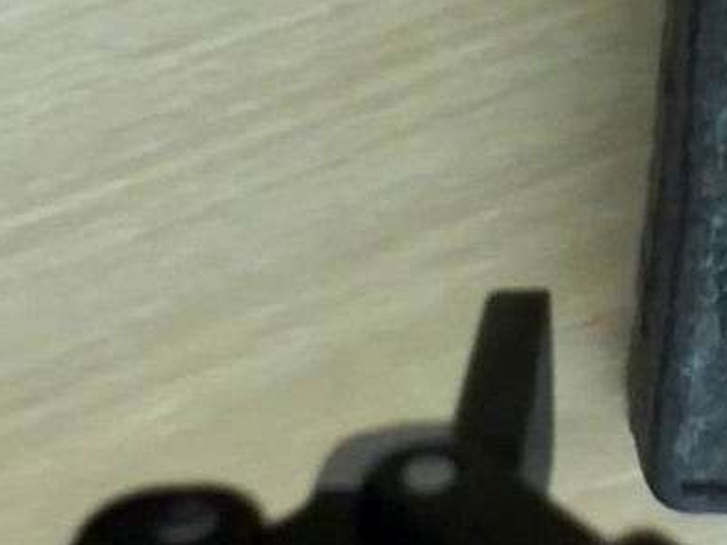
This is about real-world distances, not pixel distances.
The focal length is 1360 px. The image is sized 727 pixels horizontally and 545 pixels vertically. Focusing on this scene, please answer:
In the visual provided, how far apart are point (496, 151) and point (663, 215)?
3.6cm

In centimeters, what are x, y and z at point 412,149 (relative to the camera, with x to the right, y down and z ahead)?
(0.9, -2.3, 25.2)

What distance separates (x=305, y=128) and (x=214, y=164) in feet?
0.06

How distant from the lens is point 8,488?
290 mm

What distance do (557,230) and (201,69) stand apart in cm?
7.0

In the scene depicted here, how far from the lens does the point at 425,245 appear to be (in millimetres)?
260

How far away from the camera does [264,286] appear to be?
0.27 meters

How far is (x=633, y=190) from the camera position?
9.87 inches

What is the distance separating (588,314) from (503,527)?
0.16m

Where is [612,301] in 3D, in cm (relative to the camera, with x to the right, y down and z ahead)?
(4.8, 0.6, 26.0)

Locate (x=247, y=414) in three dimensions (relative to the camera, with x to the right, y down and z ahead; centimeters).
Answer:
(-2.1, 2.7, 27.8)

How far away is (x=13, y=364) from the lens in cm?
27.8

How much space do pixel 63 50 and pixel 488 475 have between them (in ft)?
0.52

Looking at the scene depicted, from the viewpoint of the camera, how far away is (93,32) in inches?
9.85

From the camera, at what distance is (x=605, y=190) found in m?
0.25

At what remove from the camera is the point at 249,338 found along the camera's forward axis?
0.27 m

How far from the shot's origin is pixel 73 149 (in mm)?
260

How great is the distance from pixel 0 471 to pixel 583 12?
145mm
